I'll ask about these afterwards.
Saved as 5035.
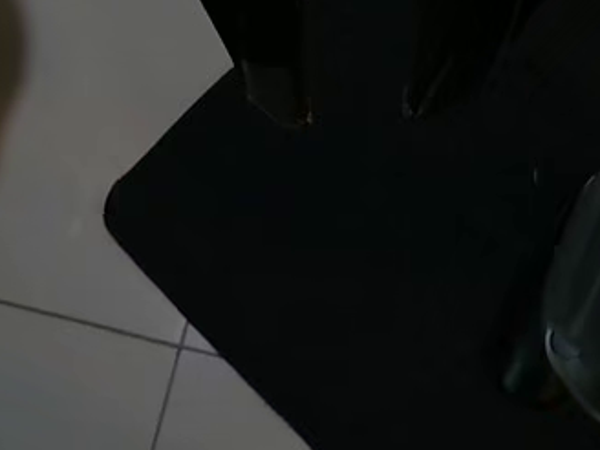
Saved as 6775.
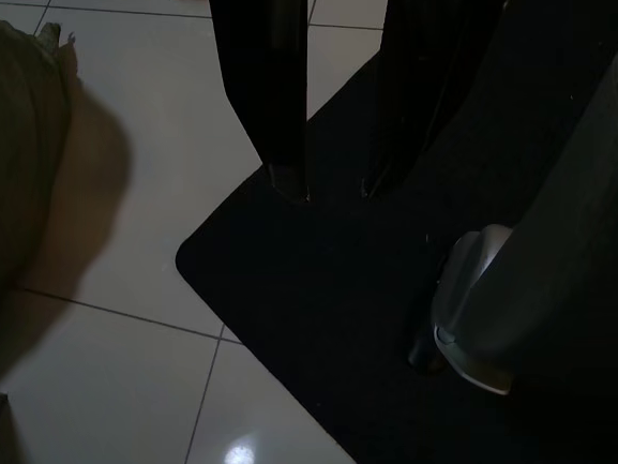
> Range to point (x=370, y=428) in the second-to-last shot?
About 55.3 centimeters.
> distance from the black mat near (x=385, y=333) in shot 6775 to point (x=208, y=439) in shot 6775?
About 26.6 centimeters.
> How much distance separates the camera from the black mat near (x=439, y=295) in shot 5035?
About 56.7 centimeters.
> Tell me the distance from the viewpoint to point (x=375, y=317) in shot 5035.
About 56.9 centimeters.
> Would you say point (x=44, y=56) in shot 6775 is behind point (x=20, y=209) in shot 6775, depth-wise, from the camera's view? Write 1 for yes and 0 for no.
1
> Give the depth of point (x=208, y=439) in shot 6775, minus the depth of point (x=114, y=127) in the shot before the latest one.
-8.6 centimeters.
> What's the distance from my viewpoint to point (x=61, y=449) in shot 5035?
About 56.8 centimeters.
